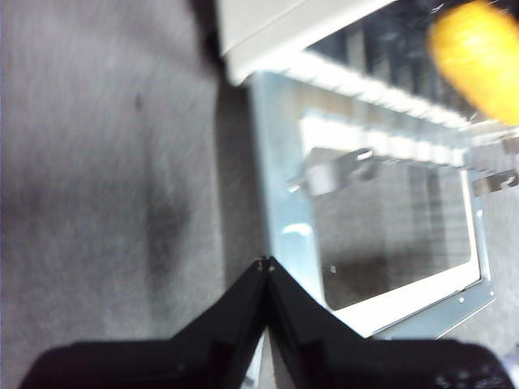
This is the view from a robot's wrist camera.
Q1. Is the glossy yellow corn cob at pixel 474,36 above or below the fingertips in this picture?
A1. above

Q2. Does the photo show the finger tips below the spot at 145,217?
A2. yes

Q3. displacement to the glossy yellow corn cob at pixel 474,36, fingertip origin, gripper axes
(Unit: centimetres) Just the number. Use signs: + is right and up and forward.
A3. [11, 8, 10]

